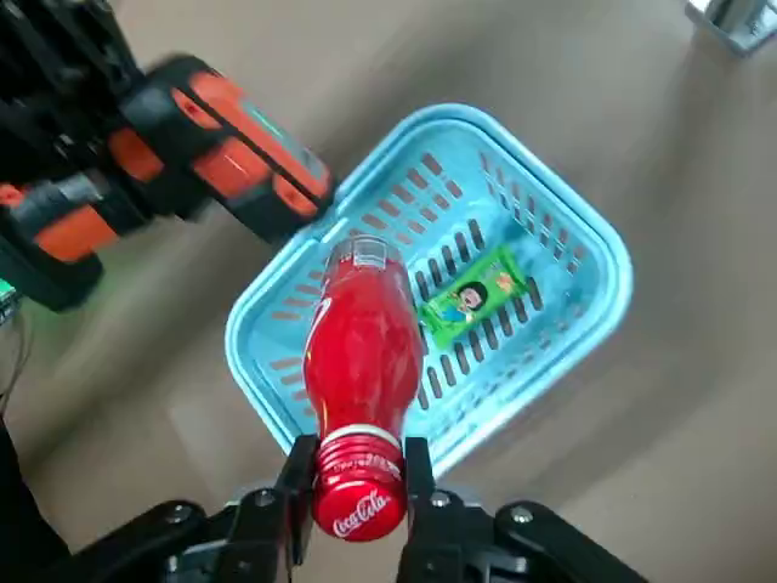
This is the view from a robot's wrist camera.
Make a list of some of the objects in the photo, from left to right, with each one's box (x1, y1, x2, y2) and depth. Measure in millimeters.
- blue plastic basket: [226, 104, 633, 475]; 485 mm
- green snack packet: [419, 245, 528, 349]; 504 mm

